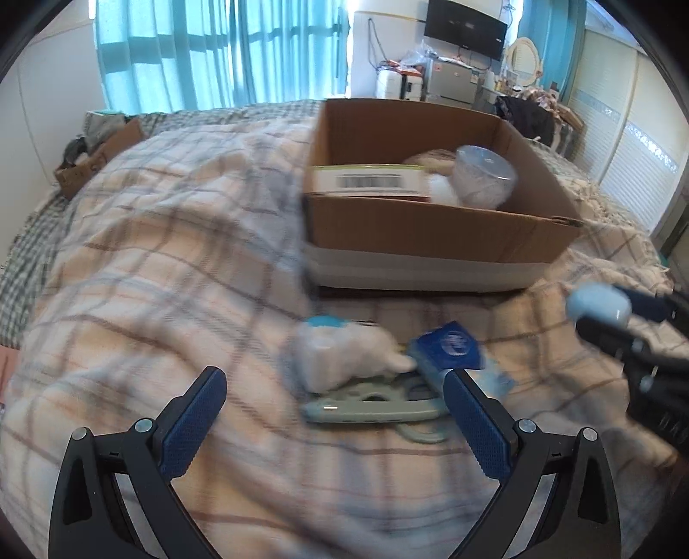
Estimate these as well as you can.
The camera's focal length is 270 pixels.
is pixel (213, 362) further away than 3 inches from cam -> Yes.
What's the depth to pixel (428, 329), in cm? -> ~20.0 centimetres.
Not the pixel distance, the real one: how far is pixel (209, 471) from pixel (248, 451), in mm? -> ~21 millimetres.
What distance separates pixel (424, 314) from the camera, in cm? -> ~20.5 centimetres.
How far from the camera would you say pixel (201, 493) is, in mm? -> ~78 millimetres.
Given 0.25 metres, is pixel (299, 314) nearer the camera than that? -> Yes.
